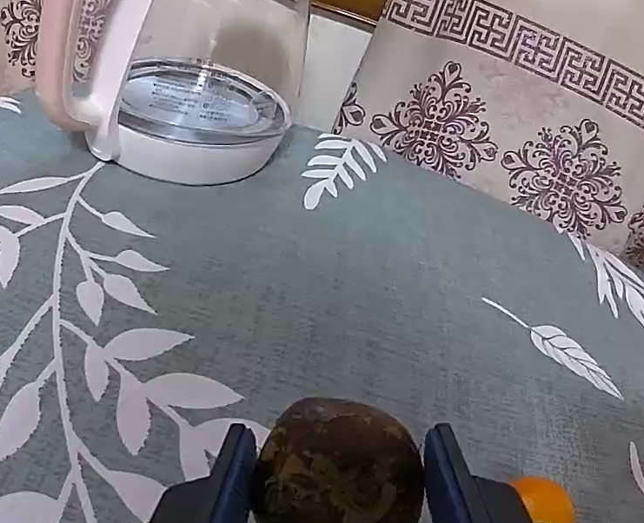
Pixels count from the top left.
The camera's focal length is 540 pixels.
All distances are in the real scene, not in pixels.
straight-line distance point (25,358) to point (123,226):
10.6 centimetres
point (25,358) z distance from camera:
18.6 centimetres
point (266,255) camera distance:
29.6 centimetres
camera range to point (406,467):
10.8 centimetres
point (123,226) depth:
27.6 centimetres
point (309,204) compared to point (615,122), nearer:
Point (309,204)
